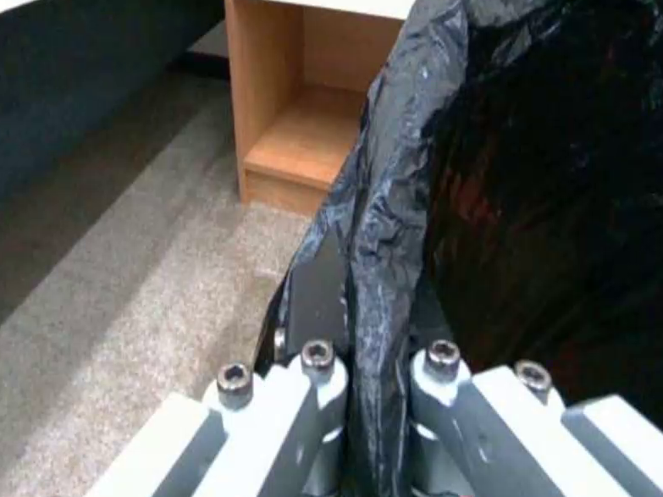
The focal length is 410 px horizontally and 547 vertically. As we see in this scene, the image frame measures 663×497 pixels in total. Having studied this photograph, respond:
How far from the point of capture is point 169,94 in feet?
3.420

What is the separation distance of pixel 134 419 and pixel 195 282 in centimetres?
19.2

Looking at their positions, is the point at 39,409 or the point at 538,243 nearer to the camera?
the point at 538,243

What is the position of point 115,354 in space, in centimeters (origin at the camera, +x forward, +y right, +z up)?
(55.1, -29.8, -10.9)

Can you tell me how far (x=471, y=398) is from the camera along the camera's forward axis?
0.264ft

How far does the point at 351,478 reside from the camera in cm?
9.5

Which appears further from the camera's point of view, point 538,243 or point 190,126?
point 190,126

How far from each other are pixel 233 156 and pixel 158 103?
282 mm

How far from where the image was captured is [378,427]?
0.292 feet

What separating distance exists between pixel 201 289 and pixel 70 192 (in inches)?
13.93

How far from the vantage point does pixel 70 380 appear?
52.0 centimetres

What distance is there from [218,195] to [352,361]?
733 mm

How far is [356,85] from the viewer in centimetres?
93.6

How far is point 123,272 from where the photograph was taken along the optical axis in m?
0.646

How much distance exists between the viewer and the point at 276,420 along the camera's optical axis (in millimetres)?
76

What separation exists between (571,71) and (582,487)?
0.432ft

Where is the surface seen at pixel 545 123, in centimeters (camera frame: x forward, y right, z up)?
(16.9, 8.6, 3.8)

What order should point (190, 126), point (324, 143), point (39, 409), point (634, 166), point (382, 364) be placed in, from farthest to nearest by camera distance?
point (190, 126), point (324, 143), point (39, 409), point (634, 166), point (382, 364)

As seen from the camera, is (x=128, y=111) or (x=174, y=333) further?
(x=128, y=111)

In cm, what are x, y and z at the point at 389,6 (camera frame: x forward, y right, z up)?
(54.5, 7.4, 23.7)

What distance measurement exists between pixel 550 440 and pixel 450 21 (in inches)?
3.23

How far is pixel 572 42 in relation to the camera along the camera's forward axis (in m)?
0.148

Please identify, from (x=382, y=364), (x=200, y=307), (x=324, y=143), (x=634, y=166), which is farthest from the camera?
(x=324, y=143)
